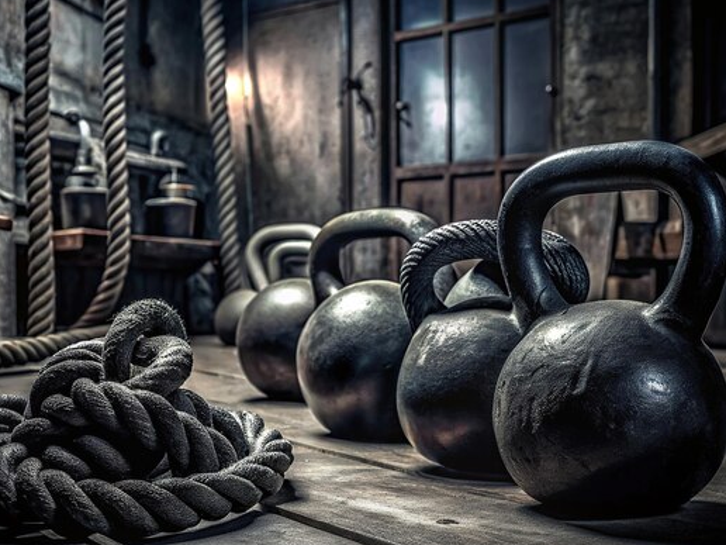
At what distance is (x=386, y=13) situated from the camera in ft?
25.3

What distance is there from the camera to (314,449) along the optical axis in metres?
2.20

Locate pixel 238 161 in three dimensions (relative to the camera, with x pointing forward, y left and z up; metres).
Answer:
(8.49, 1.22, 1.09)

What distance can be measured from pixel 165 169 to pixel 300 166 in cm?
155

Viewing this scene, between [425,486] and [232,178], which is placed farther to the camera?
[232,178]

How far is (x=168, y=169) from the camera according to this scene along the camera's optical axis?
6.96m

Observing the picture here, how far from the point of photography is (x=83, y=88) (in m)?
6.38

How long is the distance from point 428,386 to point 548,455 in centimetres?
42

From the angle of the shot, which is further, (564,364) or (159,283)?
(159,283)

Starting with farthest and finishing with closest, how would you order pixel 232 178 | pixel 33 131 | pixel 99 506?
pixel 232 178
pixel 33 131
pixel 99 506

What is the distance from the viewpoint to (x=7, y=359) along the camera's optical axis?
397 centimetres

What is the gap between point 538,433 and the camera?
1460 millimetres

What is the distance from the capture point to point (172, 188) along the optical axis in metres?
6.27

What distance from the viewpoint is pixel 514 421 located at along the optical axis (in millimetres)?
1501

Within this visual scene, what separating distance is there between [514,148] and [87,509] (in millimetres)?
6209

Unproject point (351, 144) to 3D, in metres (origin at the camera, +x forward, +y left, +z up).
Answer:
(7.85, 0.11, 1.16)

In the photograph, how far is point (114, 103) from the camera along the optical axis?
4.93 meters

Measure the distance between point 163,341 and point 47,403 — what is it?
0.25 m

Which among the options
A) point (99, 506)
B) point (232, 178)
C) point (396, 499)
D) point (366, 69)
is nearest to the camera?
point (99, 506)

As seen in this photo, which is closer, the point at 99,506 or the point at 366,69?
the point at 99,506

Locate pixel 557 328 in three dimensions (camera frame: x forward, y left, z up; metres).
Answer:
(1.51, -0.34, -0.10)

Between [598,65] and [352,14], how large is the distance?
2.31 metres

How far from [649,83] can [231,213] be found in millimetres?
3211
